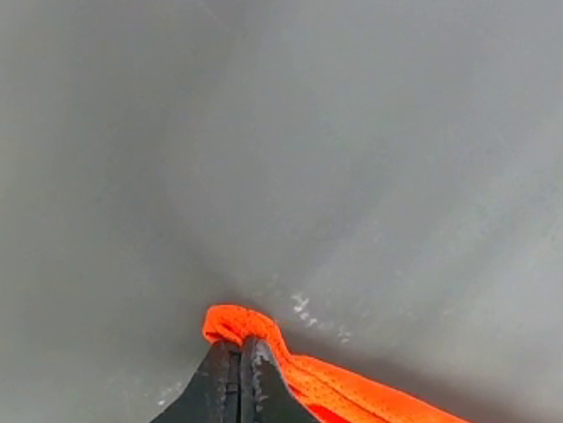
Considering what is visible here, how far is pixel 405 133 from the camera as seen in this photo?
147 mm

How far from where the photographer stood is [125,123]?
0.133 metres

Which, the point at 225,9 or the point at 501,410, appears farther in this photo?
the point at 501,410

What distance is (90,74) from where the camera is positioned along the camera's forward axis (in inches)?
5.06

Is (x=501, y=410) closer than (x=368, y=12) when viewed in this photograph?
No

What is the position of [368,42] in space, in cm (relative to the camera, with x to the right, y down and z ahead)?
(1.8, -3.4, 14.0)

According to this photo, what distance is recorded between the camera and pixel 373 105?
14.4 centimetres

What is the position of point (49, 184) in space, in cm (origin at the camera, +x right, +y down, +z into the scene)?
(-4.7, -0.5, 13.2)

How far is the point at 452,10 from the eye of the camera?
142 millimetres

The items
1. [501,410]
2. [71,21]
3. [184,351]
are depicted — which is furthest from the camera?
[501,410]

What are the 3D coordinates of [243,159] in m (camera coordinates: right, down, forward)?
(-0.008, -0.011, 0.140)

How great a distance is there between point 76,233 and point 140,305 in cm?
2.1

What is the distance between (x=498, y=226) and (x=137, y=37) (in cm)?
9.2

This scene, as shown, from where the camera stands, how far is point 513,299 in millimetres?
165

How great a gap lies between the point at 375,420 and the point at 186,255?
6.1 cm

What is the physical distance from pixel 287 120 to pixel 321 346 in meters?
0.054

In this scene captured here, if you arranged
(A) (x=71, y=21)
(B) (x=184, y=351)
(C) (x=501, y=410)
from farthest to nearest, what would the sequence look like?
(C) (x=501, y=410) → (B) (x=184, y=351) → (A) (x=71, y=21)

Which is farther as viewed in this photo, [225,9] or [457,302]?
[457,302]

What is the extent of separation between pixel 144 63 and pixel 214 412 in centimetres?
7.0

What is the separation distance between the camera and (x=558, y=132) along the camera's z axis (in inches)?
6.12

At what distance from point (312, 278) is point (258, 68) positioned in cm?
4.8

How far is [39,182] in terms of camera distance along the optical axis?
131 millimetres

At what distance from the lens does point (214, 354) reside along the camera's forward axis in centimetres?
13.1
